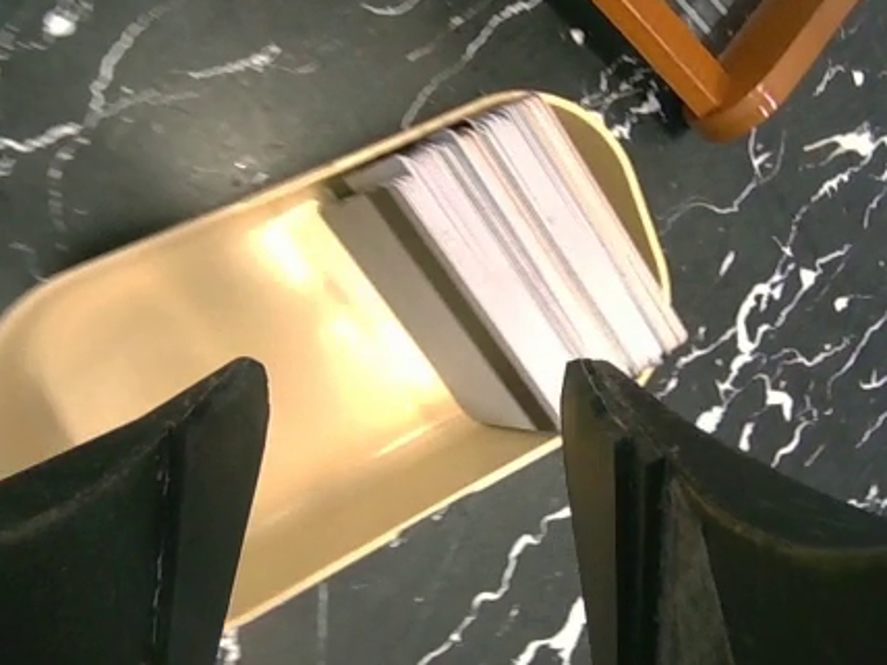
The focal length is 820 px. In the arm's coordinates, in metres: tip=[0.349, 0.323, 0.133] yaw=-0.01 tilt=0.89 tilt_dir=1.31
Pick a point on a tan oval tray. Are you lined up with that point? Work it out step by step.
Tan oval tray: at (369, 446)
Going straight down, the gripper lands at: (316, 322)
Gap right in the image ~ 0.017 m
Gap up in the image ~ -0.041 m
Image right, in the arm's axes = (cos(yaw), sin(yaw)) = (cos(-0.01), sin(-0.01)) = (1.000, -0.010)
Image up, in the arm's axes = (-sin(yaw), cos(yaw)) = (0.010, 1.000)
Move = gap right * image right + gap up * image up = 0.017 * (1.000, -0.010) + (-0.041) * (0.010, 1.000) = (0.017, -0.041) m
New position = tip + move = (0.349, 0.323) + (0.017, -0.041) = (0.366, 0.282) m
Length of the move = sqrt(0.017**2 + (-0.041)**2) = 0.044 m
Lined up (within 0.02 m)? 0.044 >= 0.02, so no
